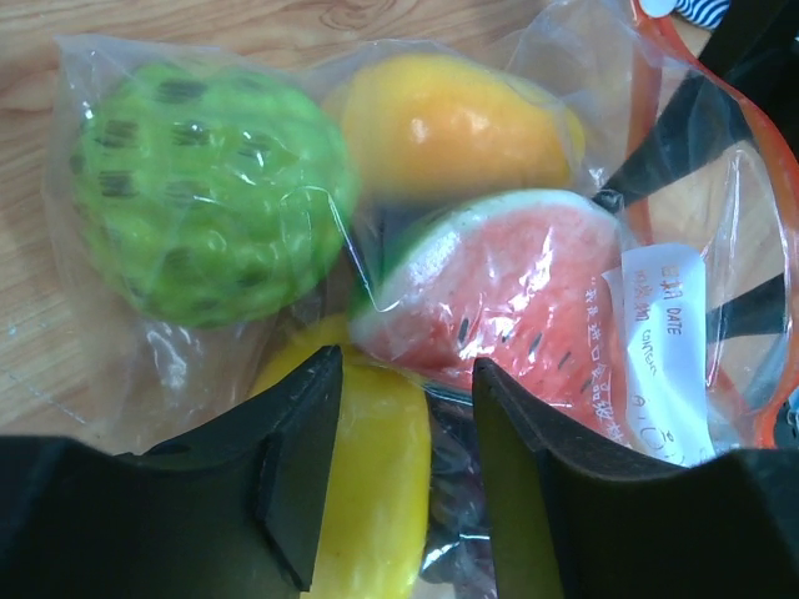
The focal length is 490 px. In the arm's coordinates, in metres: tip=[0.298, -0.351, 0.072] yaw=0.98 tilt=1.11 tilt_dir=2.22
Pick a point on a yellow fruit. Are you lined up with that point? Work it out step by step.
Yellow fruit: pixel (440, 125)
Where the gripper would land if it went straight down: (404, 364)
Error right in the image ≈ 0.012 m
Error up in the image ≈ 0.083 m
Image right, in the arm's axes = (cos(yaw), sin(yaw)) = (cos(0.98), sin(0.98)) = (0.557, 0.830)
Image up, in the arm's axes = (-sin(yaw), cos(yaw)) = (-0.830, 0.557)
Move = error right × image right + error up × image up = 0.012 × (0.557, 0.830) + 0.083 × (-0.830, 0.557) = (-0.062, 0.056) m
Goal = tip + move = (0.298, -0.351) + (-0.062, 0.056) = (0.236, -0.295) m
Distance to move = √((-0.062)² + 0.056²) = 0.084 m
Lined up (within 0.02 m)? 0.084 ≥ 0.02, so no
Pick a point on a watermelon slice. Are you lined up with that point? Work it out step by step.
Watermelon slice: pixel (497, 280)
Where the gripper would land if it went straight down: (404, 364)
Error right in the image ≈ 0.021 m
Error up in the image ≈ 0.026 m
Image right, in the arm's axes = (cos(yaw), sin(yaw)) = (cos(0.98), sin(0.98)) = (0.557, 0.830)
Image up, in the arm's axes = (-sin(yaw), cos(yaw)) = (-0.830, 0.557)
Move = error right × image right + error up × image up = 0.021 × (0.557, 0.830) + 0.026 × (-0.830, 0.557) = (-0.010, 0.032) m
Goal = tip + move = (0.298, -0.351) + (-0.010, 0.032) = (0.288, -0.319) m
Distance to move = √((-0.010)² + 0.032²) = 0.034 m
Lined up (within 0.02 m)? 0.034 ≥ 0.02, so no
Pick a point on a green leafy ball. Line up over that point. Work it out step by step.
Green leafy ball: pixel (215, 181)
Where the gripper would land if it went straight down: (404, 364)
Error right in the image ≈ -0.060 m
Error up in the image ≈ 0.044 m
Image right, in the arm's axes = (cos(yaw), sin(yaw)) = (cos(0.98), sin(0.98)) = (0.557, 0.830)
Image up, in the arm's axes = (-sin(yaw), cos(yaw)) = (-0.830, 0.557)
Move = error right × image right + error up × image up = -0.060 × (0.557, 0.830) + 0.044 × (-0.830, 0.557) = (-0.070, -0.025) m
Goal = tip + move = (0.298, -0.351) + (-0.070, -0.025) = (0.228, -0.376) m
Distance to move = √((-0.070)² + (-0.025)²) = 0.074 m
Lined up already (within 0.02 m)? 0.074 ≥ 0.02, so no
